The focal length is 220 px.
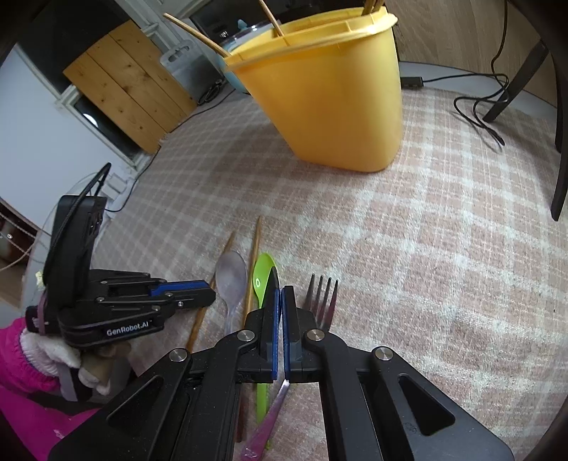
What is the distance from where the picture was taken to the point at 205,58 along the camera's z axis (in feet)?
1.79

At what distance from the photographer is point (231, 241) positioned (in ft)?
0.75

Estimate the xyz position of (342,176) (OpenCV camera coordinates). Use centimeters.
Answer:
(6.2, -5.9, 20.4)

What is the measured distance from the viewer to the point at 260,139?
0.985ft

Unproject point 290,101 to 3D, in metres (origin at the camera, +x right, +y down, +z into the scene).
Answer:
(0.009, -0.106, 0.148)

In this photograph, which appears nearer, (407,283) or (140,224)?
(407,283)

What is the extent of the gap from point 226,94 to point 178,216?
0.43 m

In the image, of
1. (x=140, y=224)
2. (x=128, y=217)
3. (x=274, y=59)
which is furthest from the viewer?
(x=128, y=217)

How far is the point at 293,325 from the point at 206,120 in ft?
1.73

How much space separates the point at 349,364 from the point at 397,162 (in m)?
0.19

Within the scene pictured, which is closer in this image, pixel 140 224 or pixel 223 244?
pixel 223 244

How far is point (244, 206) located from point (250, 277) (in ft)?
0.29

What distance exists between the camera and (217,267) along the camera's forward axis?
0.22m

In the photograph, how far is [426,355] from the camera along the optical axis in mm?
105

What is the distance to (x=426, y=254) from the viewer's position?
0.448ft

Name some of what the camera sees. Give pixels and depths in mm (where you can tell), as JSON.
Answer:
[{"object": "yellow holder", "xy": [330, 103], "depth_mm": 132}, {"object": "fork", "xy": [323, 298], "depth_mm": 159}, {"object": "purplish handle", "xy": [270, 418], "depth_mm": 124}, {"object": "pink sleeve", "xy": [14, 358]}]

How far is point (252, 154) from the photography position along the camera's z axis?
0.950 feet

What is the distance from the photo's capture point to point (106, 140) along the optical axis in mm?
438
